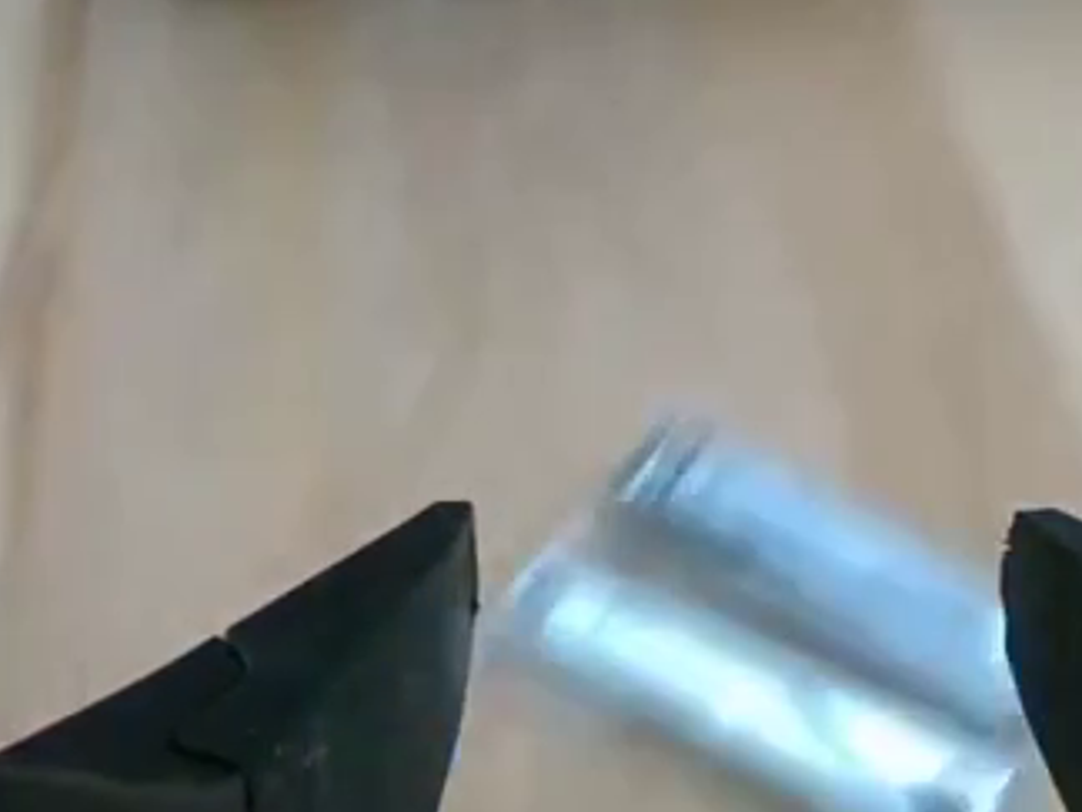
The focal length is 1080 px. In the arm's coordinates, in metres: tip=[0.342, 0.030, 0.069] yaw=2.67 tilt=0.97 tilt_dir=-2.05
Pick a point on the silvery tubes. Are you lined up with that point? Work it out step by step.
Silvery tubes: pixel (753, 649)
Going straight down, the gripper lands at: (687, 735)
Error right in the picture ≈ 0.011 m
Error up in the picture ≈ 0.012 m
Picture right, in the arm's axes = (cos(yaw), sin(yaw)) = (cos(2.67), sin(2.67)) = (-0.891, 0.454)
Picture up, in the arm's axes = (-sin(yaw), cos(yaw)) = (-0.454, -0.891)
Move = error right * picture right + error up * picture up = 0.011 * (-0.891, 0.454) + 0.012 * (-0.454, -0.891) = (-0.015, -0.006) m
New position = tip + move = (0.342, 0.030) + (-0.015, -0.006) = (0.327, 0.024) m
Distance to move = sqrt((-0.015)^2 + (-0.006)^2) = 0.016 m
Lined up (within 0.02 m)? 0.016 < 0.02, so yes
